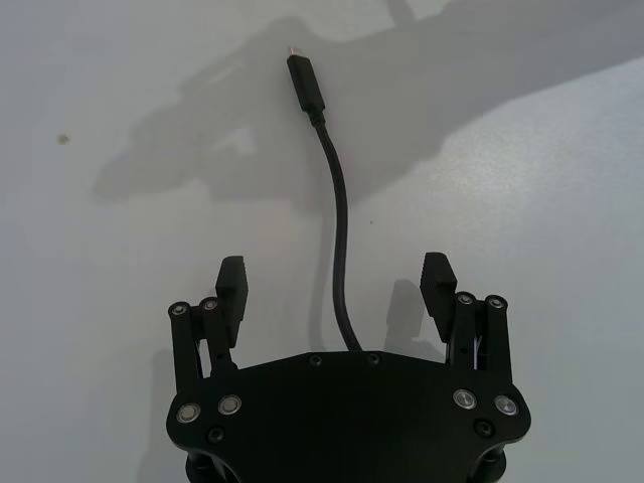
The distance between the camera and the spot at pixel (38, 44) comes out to 26.2 cm.
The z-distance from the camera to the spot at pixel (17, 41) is 26.3 cm.
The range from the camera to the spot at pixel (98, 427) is 18.6 cm.
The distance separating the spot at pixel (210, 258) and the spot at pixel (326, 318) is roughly 7.1 cm.
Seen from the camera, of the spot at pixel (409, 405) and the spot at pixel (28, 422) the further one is the spot at pixel (28, 422).
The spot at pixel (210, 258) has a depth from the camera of 21.6 cm.
